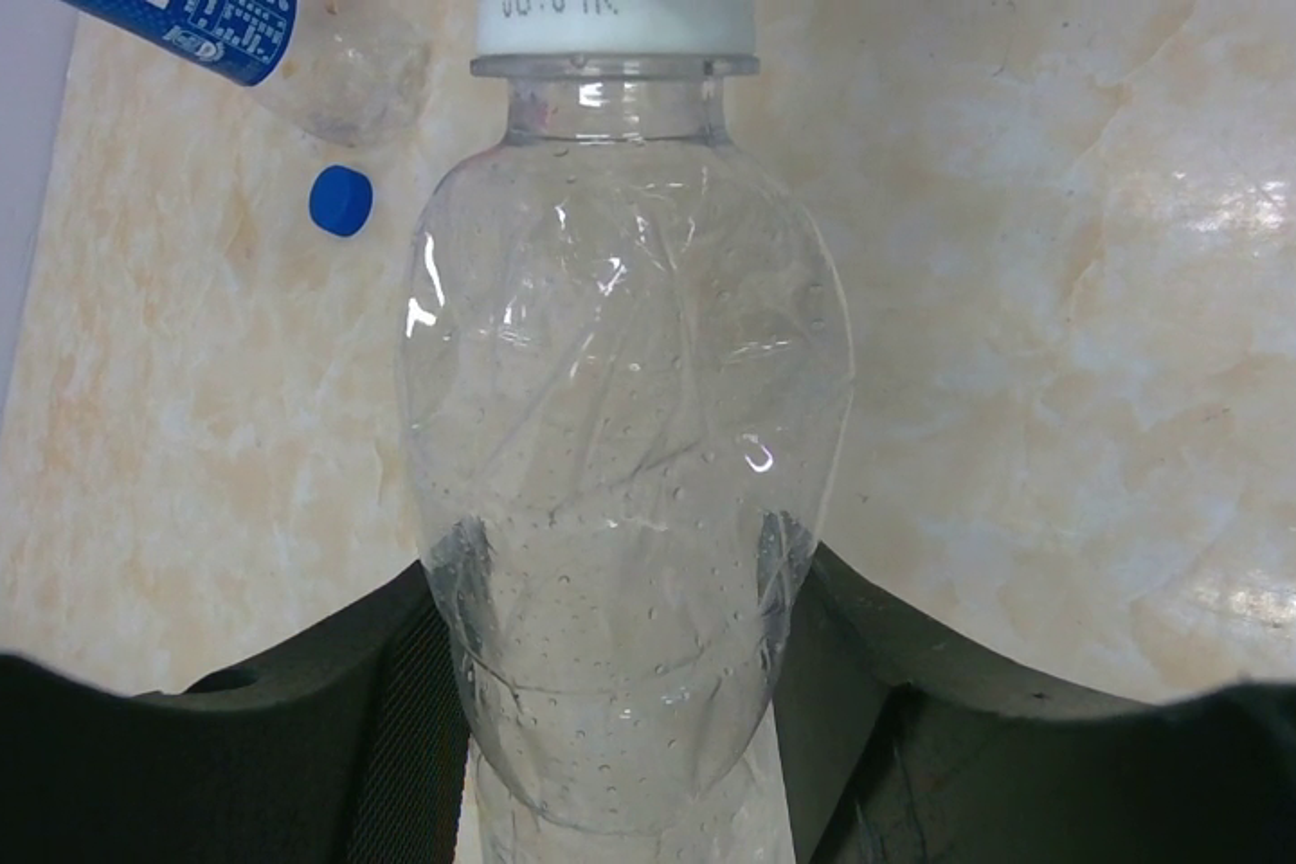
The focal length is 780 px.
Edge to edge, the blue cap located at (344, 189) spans 0.030 metres.
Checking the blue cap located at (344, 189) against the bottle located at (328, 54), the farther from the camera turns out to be the blue cap.
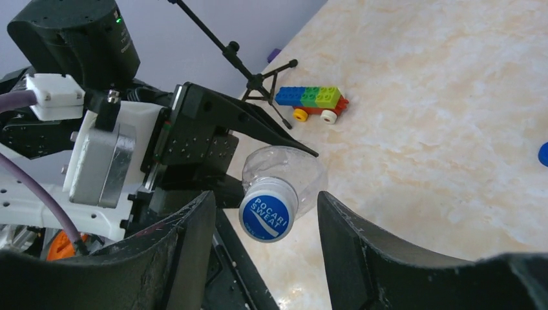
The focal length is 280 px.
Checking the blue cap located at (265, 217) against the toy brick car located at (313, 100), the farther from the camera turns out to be the toy brick car.
